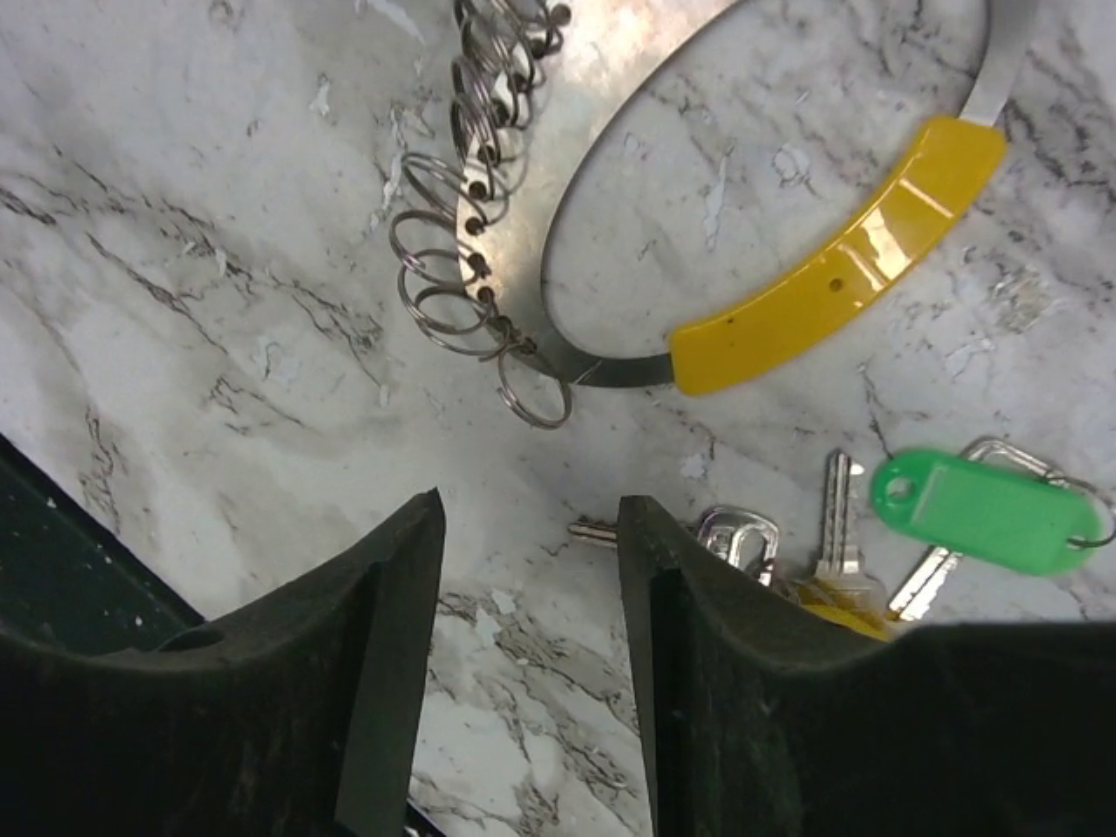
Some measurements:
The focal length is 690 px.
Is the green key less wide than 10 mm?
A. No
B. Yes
A
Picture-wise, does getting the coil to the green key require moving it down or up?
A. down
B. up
A
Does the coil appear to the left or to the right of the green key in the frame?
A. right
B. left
B
